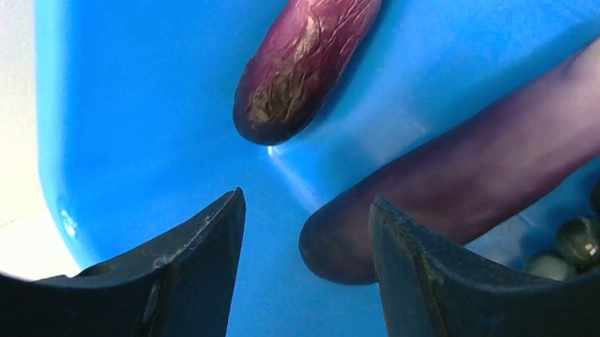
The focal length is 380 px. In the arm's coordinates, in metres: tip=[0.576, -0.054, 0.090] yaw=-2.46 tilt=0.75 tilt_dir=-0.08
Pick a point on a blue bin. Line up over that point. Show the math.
Blue bin: pixel (123, 73)
Going straight down, the gripper lands at: (381, 148)
Gap right in the image ≈ -0.070 m
Gap up in the image ≈ 0.048 m
Image right, in the arm's axes = (cos(yaw), sin(yaw)) = (cos(-2.46), sin(-2.46)) = (-0.777, -0.630)
Image up, in the arm's axes = (-sin(yaw), cos(yaw)) = (0.630, -0.777)
Move = gap right × image right + gap up × image up = -0.070 × (-0.777, -0.630) + 0.048 × (0.630, -0.777) = (0.085, 0.007) m
Target = tip + move = (0.576, -0.054) + (0.085, 0.007) = (0.661, -0.047) m
Length of the move = √(0.085² + 0.007²) = 0.085 m
Lined up before the move (within 0.02 m)? 0.085 ≥ 0.02, so no
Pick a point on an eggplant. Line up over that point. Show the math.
Eggplant: pixel (470, 177)
Going straight down, the gripper lands at: (381, 148)
Gap right in the image ≈ 0.053 m
Gap up in the image ≈ 0.012 m (measured parallel to the ground, though from here the point appears below the landing spot)
Image right, in the arm's axes = (cos(yaw), sin(yaw)) = (cos(-2.46), sin(-2.46)) = (-0.777, -0.630)
Image up, in the arm's axes = (-sin(yaw), cos(yaw)) = (0.630, -0.777)
Move = gap right × image right + gap up × image up = 0.053 × (-0.777, -0.630) + 0.012 × (0.630, -0.777) = (-0.034, -0.043) m
Target = tip + move = (0.576, -0.054) + (-0.034, -0.043) = (0.542, -0.097) m
Length of the move = √((-0.034)² + (-0.043)²) = 0.055 m
Lined up before the move (within 0.02 m)? 0.055 ≥ 0.02, so no
